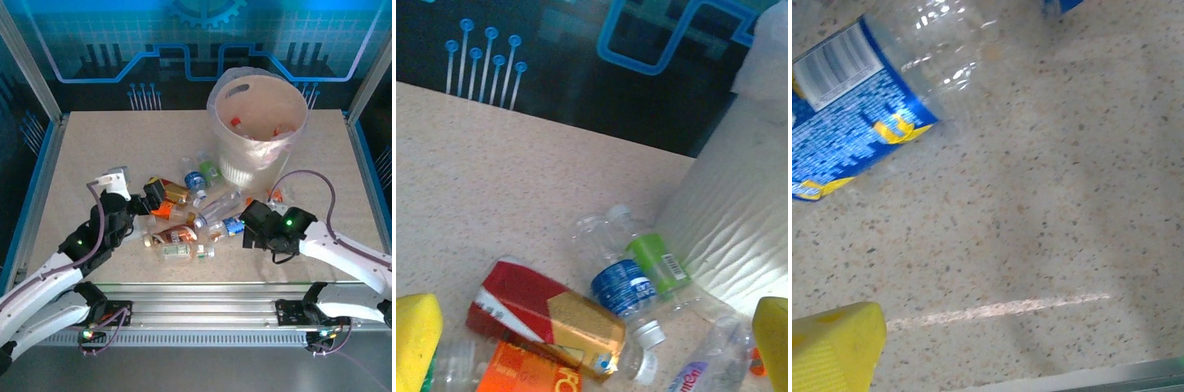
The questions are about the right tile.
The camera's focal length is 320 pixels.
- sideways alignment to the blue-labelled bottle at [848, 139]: left: 3 in
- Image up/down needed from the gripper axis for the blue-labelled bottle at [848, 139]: up
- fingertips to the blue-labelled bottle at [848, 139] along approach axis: 3 in
